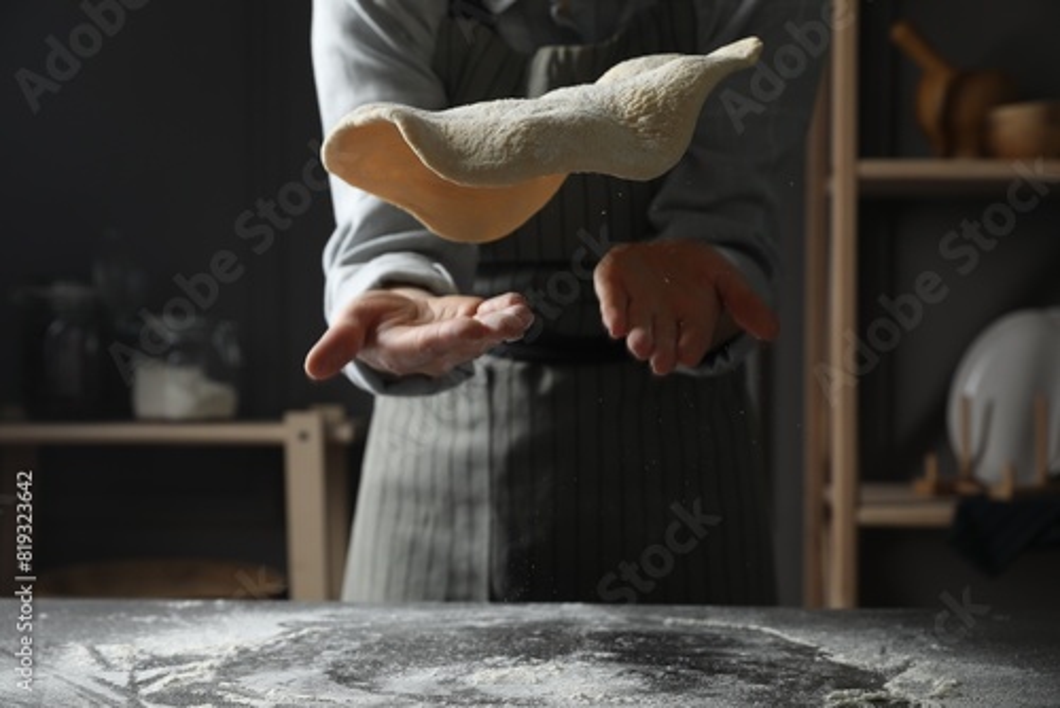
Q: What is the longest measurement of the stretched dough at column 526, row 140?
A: ~0.31 m
